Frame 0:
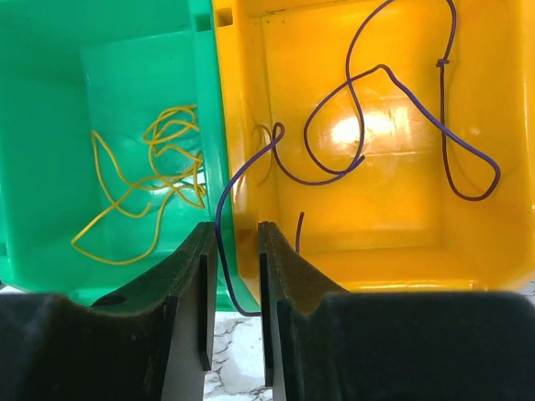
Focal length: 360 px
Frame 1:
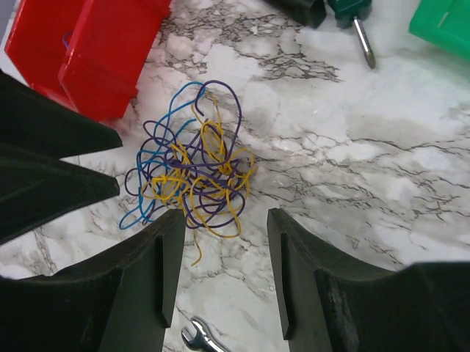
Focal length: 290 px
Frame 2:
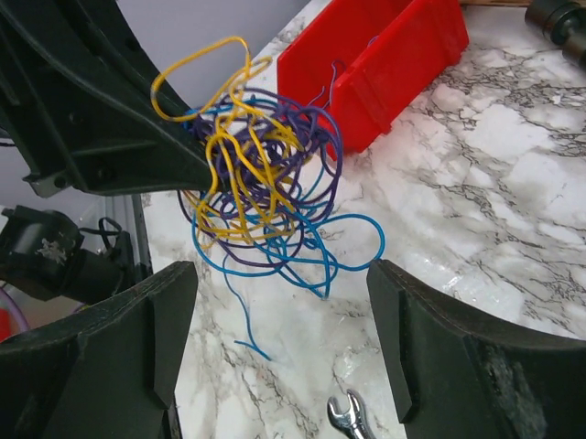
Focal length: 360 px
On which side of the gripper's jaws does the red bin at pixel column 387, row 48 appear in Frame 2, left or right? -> right
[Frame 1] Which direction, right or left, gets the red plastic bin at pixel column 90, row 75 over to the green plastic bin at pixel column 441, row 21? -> right
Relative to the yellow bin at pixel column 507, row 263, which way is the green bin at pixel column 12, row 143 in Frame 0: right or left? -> left
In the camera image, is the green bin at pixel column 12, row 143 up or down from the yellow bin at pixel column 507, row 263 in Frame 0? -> up
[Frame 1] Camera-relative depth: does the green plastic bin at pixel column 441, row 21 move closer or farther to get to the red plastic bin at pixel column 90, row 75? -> farther
